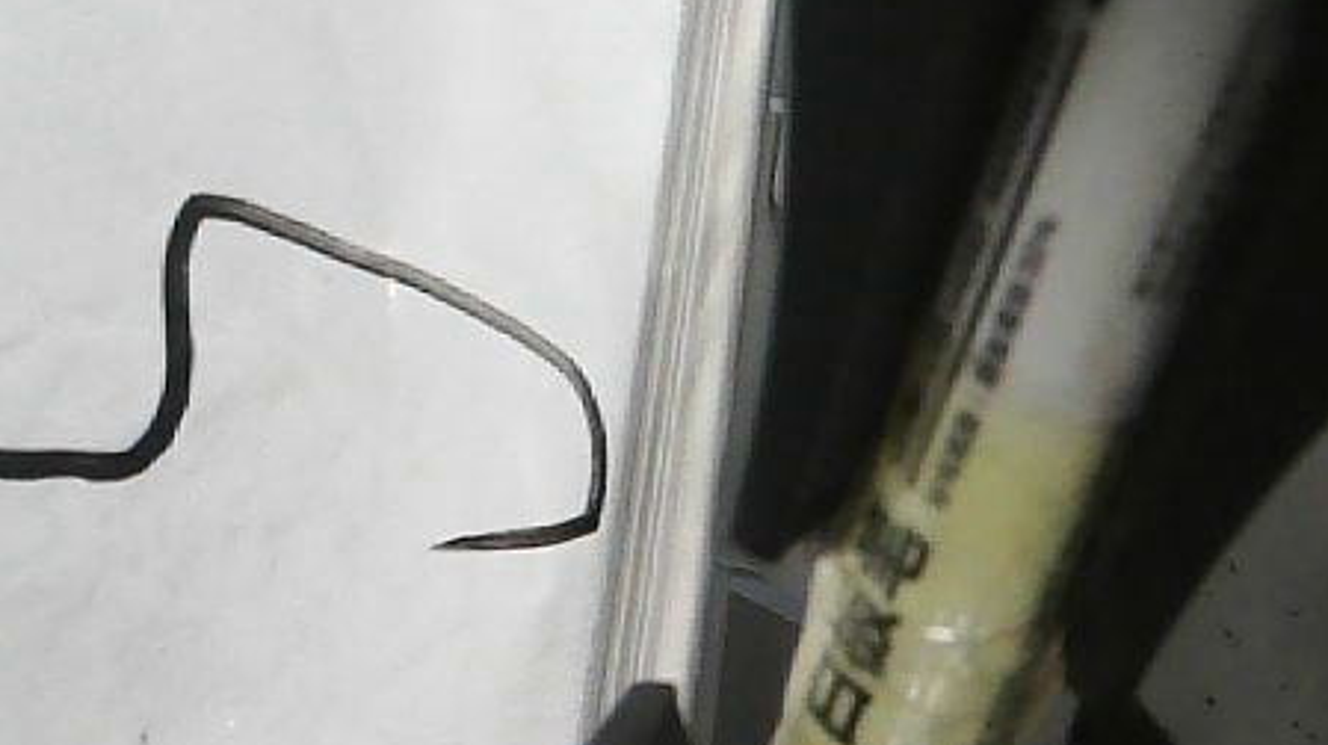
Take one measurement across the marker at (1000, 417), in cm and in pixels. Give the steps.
Physical size ~ 1.3 cm
Edge pixels: (906, 385), (1107, 454)
Apparent size = sqrt((1107 - 906)**2 + (454 - 385)**2) = 213 px
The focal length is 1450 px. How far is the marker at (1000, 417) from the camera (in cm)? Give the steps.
Depth = focal length * physical size / apparent size = 1450 * 1.3 / 213 = 8.8 cm
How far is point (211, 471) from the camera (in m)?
0.23
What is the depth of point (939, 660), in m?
0.10
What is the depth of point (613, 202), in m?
0.28
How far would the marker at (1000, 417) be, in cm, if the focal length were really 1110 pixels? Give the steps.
Depth = focal length * physical size / apparent size = 1110 * 1.3 / 213 = 6.8 cm
